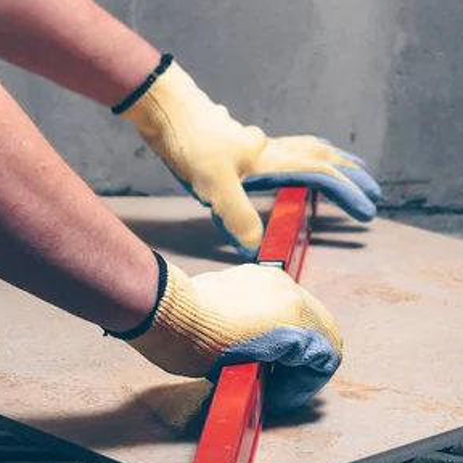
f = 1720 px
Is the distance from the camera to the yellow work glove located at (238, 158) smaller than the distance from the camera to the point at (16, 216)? no
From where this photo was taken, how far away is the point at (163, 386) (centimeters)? 110.7
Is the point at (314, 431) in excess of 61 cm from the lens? yes
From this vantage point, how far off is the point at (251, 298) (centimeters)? 101.9
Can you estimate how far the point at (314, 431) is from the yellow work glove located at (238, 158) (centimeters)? 40.1
